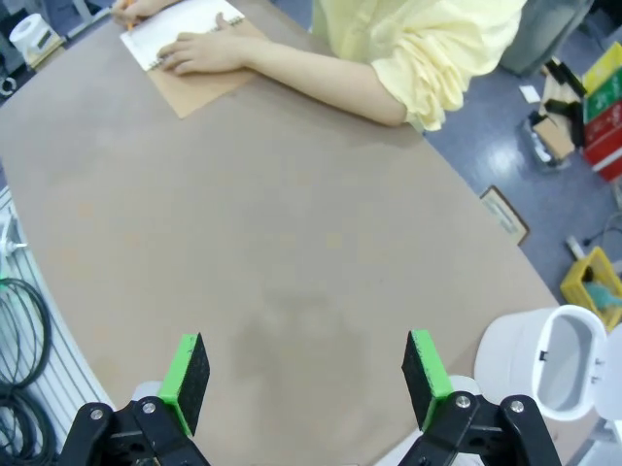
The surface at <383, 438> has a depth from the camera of 39.9 cm.
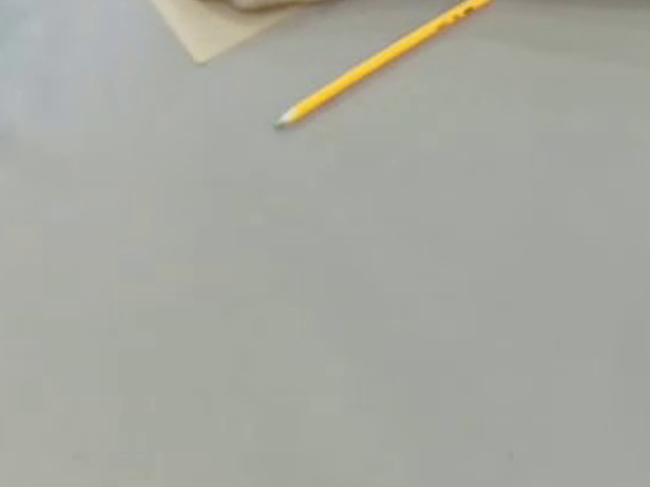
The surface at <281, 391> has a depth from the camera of 45.7 cm.
